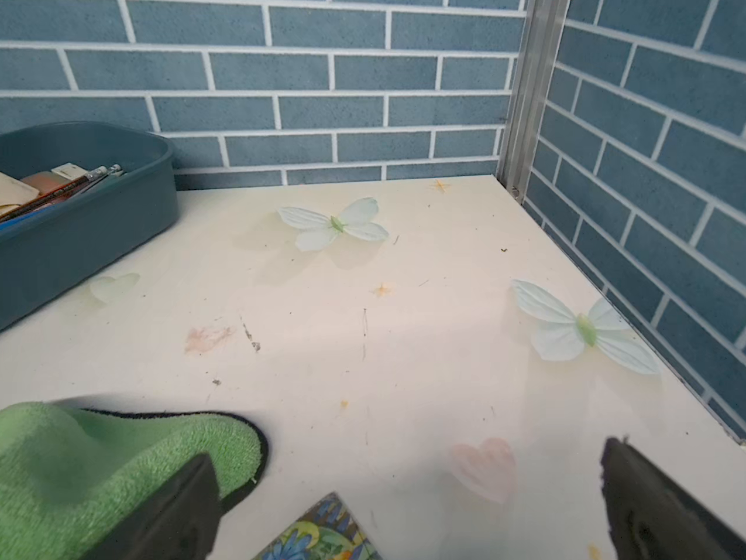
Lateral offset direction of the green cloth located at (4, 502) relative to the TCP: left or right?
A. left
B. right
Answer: A.
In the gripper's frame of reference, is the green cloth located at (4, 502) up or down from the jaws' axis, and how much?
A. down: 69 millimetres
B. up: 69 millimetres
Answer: A.
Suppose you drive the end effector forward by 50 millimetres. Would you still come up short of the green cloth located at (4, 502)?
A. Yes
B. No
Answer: B.
